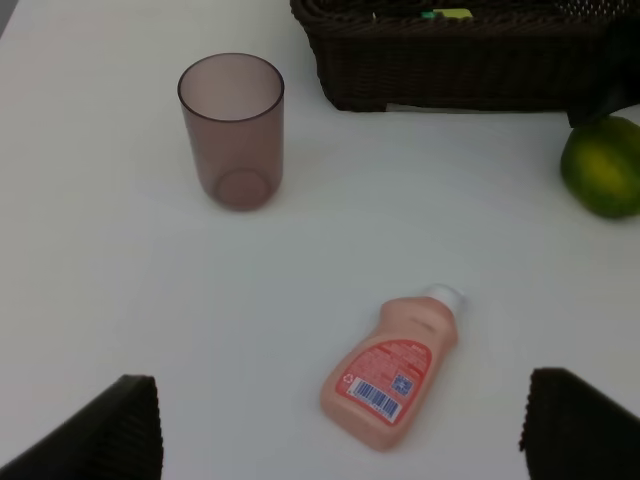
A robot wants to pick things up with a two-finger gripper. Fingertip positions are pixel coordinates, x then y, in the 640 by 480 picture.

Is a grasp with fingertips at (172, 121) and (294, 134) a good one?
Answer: Yes

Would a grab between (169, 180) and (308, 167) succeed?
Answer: No

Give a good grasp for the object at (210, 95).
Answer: [[168, 122], [299, 114]]

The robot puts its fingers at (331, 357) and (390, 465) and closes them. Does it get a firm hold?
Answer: Yes

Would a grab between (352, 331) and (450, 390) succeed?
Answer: Yes

